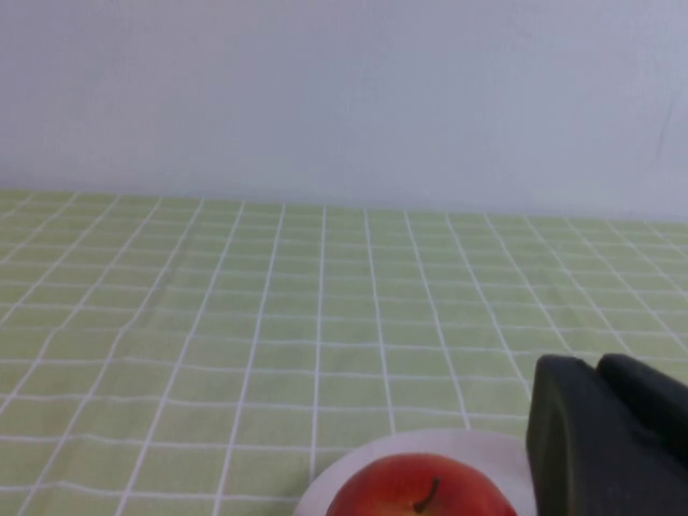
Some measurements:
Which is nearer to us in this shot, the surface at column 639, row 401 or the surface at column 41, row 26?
surface at column 639, row 401

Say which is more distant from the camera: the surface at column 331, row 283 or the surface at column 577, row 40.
surface at column 577, row 40

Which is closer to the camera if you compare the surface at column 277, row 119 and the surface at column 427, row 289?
surface at column 427, row 289

